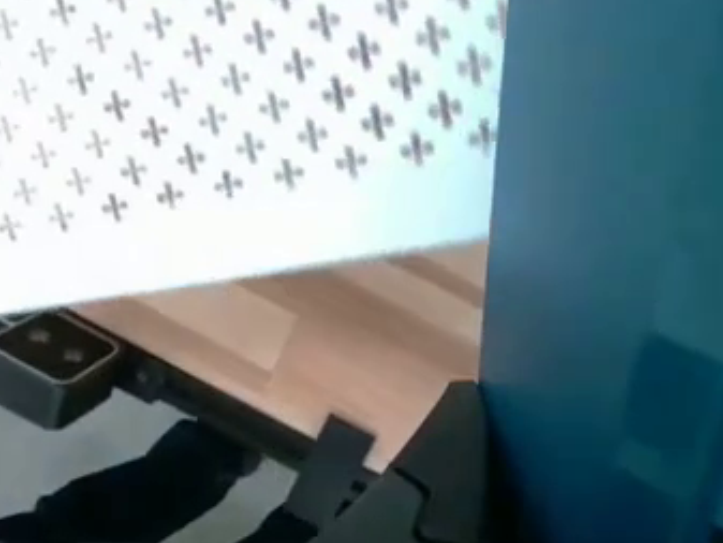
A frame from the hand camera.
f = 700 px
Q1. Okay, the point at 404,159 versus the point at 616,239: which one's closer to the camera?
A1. the point at 616,239

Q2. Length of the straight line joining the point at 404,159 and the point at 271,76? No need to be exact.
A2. 4 centimeters

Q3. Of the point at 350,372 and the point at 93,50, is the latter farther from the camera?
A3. no

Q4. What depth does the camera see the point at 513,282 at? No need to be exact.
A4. 9 centimeters

